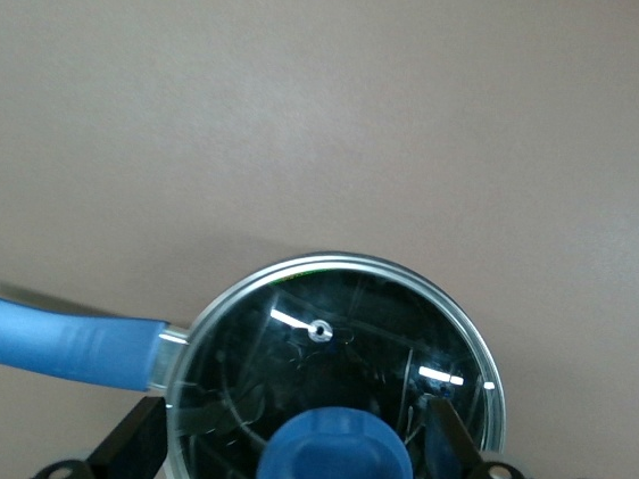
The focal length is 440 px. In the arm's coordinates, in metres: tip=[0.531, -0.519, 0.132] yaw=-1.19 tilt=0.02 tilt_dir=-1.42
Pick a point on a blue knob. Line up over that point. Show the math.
Blue knob: at (333, 468)
Going straight down, the gripper lands at: (301, 367)
Gap right in the image ≈ 0.013 m
Gap up in the image ≈ -0.018 m
Image right, in the arm's axes = (cos(yaw), sin(yaw)) = (cos(-1.19), sin(-1.19)) = (0.372, -0.928)
Image up, in the arm's axes = (-sin(yaw), cos(yaw)) = (0.928, 0.372)
Move = gap right * image right + gap up * image up = 0.013 * (0.372, -0.928) + (-0.018) * (0.928, 0.372) = (-0.012, -0.019) m
Goal = tip + move = (0.531, -0.519) + (-0.012, -0.019) = (0.519, -0.538) m
Length of the move = sqrt((-0.012)^2 + (-0.019)^2) = 0.022 m
Lined up to begin with (within 0.02 m)? 0.022 >= 0.02, so no
